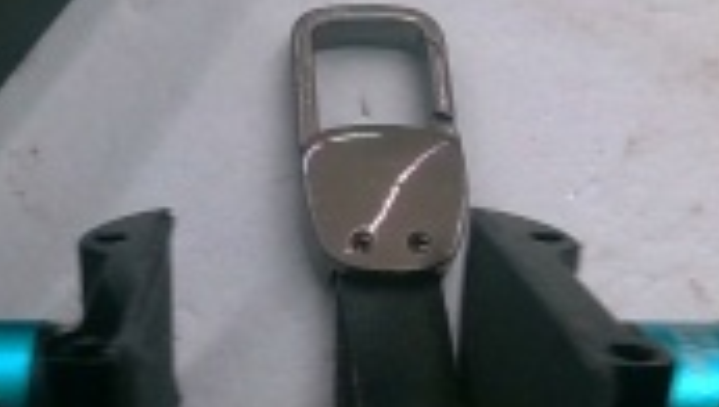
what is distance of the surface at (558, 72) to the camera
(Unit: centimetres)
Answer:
The camera is 13.6 cm from the surface at (558, 72).
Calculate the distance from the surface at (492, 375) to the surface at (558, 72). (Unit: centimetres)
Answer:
I'd say 6.3 cm.
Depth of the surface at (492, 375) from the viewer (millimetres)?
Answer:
Maybe 85 mm.
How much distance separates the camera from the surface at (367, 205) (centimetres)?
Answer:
Close to 10.8 cm.
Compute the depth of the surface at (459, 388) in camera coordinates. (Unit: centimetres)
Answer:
It's 9.1 cm away.
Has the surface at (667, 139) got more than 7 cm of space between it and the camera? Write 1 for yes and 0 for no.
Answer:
1
